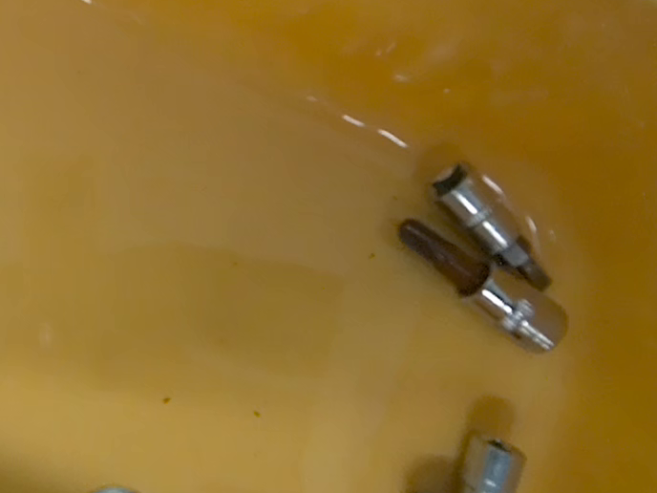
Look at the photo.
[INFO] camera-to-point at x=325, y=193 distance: 0.148 m.
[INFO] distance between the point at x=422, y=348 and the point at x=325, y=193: 0.039 m.
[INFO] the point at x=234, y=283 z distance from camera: 0.142 m.
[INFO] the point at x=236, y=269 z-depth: 0.142 m.
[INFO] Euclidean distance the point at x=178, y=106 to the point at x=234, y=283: 0.038 m.
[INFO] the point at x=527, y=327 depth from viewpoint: 0.161 m.
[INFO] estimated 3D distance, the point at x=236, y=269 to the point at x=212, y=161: 0.023 m.
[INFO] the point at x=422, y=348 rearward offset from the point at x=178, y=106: 0.027 m.
